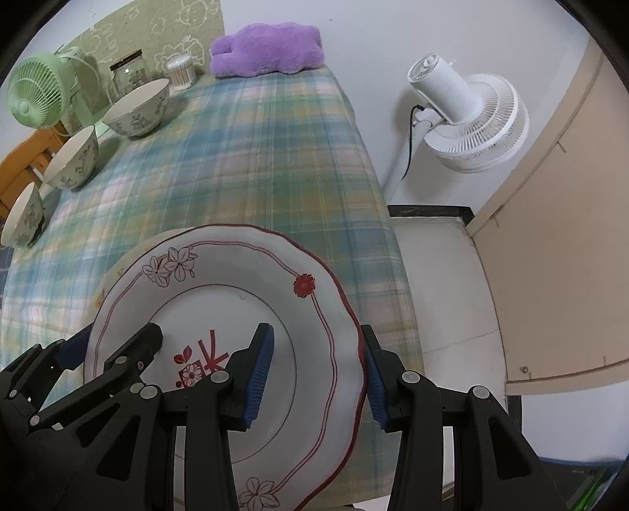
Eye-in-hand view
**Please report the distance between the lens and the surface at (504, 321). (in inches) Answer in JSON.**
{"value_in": 33.9}

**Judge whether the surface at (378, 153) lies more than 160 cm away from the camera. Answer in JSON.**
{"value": false}

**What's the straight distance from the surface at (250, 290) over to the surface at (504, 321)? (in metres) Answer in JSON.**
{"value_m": 1.206}

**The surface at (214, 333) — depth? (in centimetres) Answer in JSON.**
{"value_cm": 13.8}

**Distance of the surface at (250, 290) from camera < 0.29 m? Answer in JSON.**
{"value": true}

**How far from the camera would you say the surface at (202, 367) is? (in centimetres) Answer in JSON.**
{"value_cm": 12.9}

